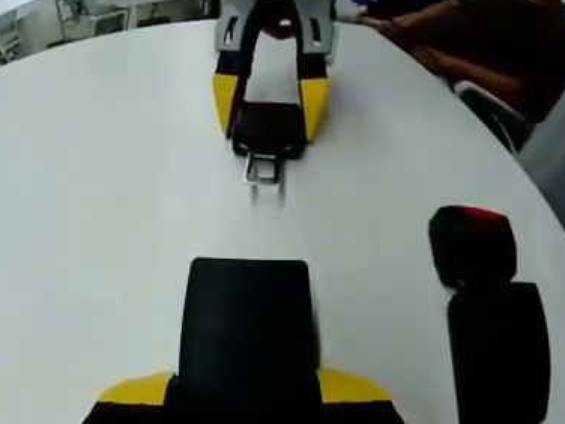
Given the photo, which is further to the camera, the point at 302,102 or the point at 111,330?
the point at 302,102

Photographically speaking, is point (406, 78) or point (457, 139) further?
point (406, 78)

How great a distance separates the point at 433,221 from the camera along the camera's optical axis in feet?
0.561

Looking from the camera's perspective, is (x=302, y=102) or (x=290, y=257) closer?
(x=290, y=257)

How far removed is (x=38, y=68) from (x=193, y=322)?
0.586 meters

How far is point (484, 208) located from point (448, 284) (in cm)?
8.9

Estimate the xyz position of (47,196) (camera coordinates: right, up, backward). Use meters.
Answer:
(-0.168, 0.012, -0.184)

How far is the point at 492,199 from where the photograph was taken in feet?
0.707

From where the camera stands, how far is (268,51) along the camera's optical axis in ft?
1.303

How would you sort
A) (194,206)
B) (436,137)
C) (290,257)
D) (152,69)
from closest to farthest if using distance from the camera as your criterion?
(290,257), (194,206), (436,137), (152,69)

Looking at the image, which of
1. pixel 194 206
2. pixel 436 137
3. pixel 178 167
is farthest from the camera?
pixel 436 137

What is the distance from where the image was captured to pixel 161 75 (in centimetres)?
33.1

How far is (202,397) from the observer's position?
0.087 m

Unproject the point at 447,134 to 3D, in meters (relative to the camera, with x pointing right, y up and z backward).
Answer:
(0.162, 0.074, -0.276)

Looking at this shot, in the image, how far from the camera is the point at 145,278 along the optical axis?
149 millimetres

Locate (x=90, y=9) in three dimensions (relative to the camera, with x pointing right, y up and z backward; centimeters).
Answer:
(-122.7, 139.2, -153.8)

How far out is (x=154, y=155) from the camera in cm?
22.0

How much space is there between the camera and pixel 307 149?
0.235 meters

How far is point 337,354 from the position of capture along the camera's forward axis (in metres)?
0.131

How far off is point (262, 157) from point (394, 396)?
16.7 cm

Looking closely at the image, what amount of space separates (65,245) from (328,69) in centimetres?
33.5

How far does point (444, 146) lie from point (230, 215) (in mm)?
202

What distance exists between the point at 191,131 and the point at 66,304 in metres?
0.165
